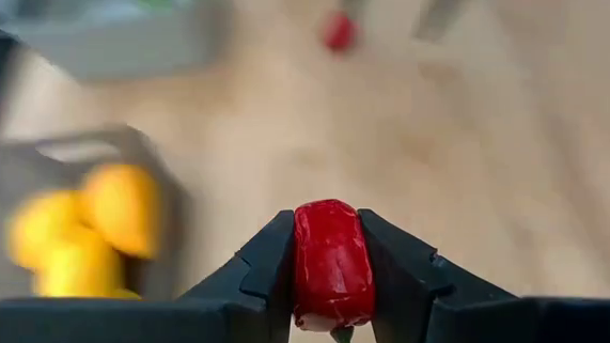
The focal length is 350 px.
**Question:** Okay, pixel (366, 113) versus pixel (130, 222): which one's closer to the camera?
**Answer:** pixel (130, 222)

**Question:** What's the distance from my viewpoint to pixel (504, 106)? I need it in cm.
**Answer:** approximately 30.2 cm

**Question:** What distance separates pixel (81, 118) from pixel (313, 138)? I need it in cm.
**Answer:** approximately 25.0 cm

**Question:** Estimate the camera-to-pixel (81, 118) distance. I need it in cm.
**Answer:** approximately 35.8 cm

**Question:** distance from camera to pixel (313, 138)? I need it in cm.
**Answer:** approximately 31.2 cm

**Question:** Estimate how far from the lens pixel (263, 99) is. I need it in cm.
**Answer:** approximately 33.8 cm

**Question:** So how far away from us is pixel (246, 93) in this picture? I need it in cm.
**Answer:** approximately 34.4 cm

